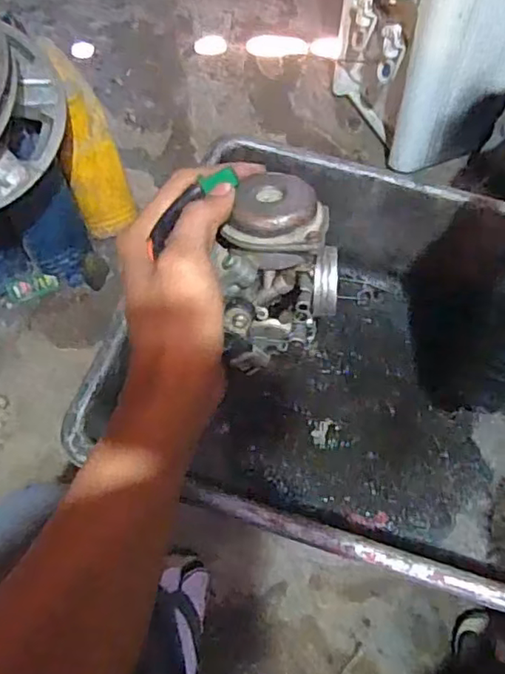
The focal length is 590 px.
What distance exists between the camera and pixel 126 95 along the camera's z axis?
1219mm

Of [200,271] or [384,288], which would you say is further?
[384,288]

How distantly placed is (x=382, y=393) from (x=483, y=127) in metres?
0.791

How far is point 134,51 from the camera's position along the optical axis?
1.310 m

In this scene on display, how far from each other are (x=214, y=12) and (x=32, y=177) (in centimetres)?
87.0

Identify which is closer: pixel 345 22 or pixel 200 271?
pixel 200 271

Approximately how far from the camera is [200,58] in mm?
1308

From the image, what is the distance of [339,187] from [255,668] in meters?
0.582

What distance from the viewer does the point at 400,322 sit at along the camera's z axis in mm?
554

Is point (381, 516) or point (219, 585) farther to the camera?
point (219, 585)

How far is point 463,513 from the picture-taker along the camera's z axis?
1.550ft

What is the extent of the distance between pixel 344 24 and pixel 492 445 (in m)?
0.906

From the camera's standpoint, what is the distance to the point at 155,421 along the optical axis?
0.287m

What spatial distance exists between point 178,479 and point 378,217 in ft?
1.028

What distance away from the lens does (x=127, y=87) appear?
123.4cm

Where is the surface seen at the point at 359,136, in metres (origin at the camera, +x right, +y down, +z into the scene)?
(0.216, -0.402, 1.169)

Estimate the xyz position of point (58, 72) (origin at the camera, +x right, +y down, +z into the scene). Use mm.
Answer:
(-267, -366, 823)

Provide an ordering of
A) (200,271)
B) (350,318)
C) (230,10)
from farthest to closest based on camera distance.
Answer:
(230,10) > (350,318) > (200,271)

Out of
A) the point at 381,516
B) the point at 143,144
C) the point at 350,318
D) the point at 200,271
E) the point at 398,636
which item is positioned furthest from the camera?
the point at 143,144

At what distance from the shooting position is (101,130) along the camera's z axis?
901mm

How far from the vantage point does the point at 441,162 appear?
1126 mm

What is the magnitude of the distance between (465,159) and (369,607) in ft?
2.717

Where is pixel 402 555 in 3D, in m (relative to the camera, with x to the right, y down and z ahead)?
(0.088, 0.127, 0.344)
